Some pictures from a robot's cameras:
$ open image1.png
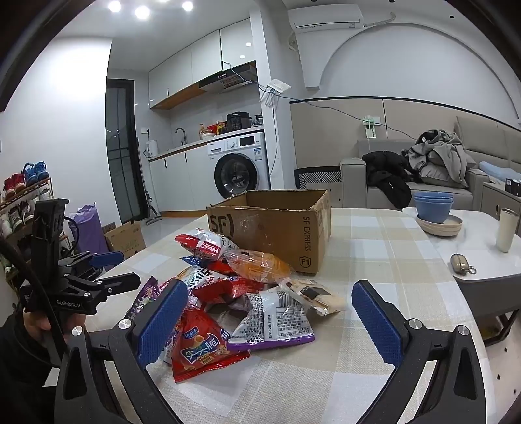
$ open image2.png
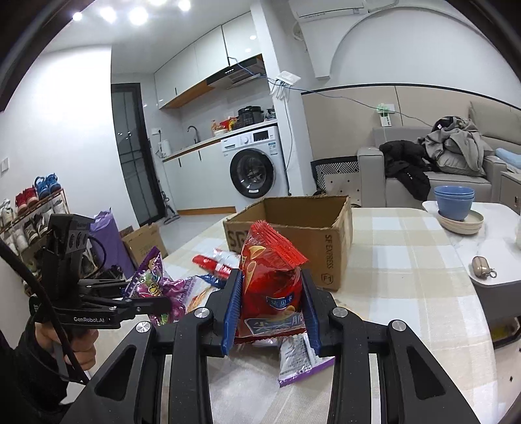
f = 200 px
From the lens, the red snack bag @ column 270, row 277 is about 9.4 centimeters away.
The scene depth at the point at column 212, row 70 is 182.2 centimeters.
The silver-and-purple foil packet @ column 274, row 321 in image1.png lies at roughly 18.4 centimeters from the camera.
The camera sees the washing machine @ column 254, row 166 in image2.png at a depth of 196.8 centimeters.
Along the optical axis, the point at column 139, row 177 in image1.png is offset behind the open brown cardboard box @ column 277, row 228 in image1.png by 216.7 centimeters.
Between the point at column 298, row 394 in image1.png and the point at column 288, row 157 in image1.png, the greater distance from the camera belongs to the point at column 288, row 157 in image1.png.
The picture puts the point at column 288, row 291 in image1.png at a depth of 20.1 centimeters.
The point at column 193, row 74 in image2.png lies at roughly 195.3 centimeters from the camera.
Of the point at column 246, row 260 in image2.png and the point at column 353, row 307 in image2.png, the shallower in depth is the point at column 246, row 260 in image2.png.
